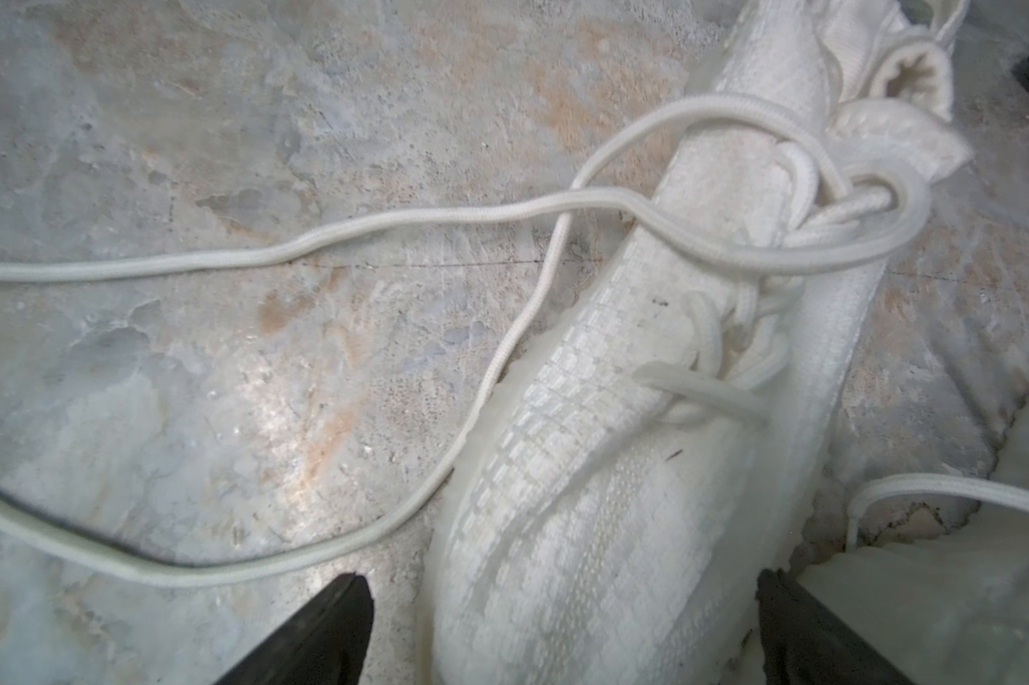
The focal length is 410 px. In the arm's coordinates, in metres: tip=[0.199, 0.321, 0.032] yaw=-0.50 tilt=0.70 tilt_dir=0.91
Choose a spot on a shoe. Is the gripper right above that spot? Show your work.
Shoe: at (632, 487)
Spot straight below the gripper: (557, 594)
Offset right in the picture: about 0.017 m
Offset up in the picture: about 0.023 m
Picture right, in the arm's axes = (cos(yaw), sin(yaw)) = (cos(-0.50), sin(-0.50)) = (0.878, -0.479)
Picture up, in the arm's axes = (-sin(yaw), cos(yaw)) = (0.479, 0.878)
Move = offset right * picture right + offset up * picture up = 0.017 * (0.878, -0.479) + 0.023 * (0.479, 0.878) = (0.026, 0.012) m
New position = tip + move = (0.199, 0.321) + (0.026, 0.012) = (0.225, 0.333) m
Length of the move = sqrt(0.026^2 + 0.012^2) = 0.029 m
Lined up (within 0.02 m)? 0.029 >= 0.02, so no
